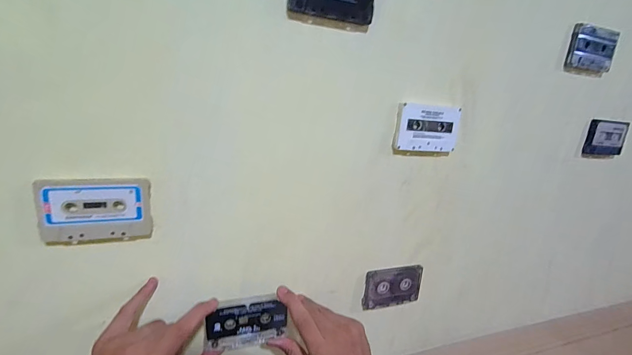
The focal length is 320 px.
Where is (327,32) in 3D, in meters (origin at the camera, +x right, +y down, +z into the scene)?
(0.014, -0.170, 0.371)

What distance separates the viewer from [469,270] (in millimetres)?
577

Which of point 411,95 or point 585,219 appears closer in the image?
point 411,95

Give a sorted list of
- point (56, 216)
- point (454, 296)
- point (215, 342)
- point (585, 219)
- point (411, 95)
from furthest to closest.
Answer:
point (585, 219) → point (454, 296) → point (411, 95) → point (215, 342) → point (56, 216)

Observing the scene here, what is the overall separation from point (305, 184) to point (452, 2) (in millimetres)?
316

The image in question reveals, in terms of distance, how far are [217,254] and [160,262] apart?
6.6 cm

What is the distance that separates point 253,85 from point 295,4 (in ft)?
0.320

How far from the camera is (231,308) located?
1.229 feet

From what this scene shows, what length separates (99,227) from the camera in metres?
0.334

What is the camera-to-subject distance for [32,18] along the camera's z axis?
0.287 m

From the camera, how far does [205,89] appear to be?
1.138 ft

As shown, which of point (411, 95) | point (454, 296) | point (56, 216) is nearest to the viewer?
point (56, 216)

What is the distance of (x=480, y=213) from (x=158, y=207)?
0.516 meters

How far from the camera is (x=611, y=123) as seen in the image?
58.7 cm

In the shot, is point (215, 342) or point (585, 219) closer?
point (215, 342)

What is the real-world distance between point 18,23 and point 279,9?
0.789ft

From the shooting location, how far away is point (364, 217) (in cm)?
46.3

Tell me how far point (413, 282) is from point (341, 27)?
1.322ft

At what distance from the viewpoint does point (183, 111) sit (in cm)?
34.7

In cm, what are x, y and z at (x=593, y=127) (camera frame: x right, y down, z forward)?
(50.5, -9.1, 57.5)

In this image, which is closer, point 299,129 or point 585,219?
point 299,129

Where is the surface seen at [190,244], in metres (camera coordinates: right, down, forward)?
(-0.155, 0.083, 0.392)

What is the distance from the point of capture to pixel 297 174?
0.417m
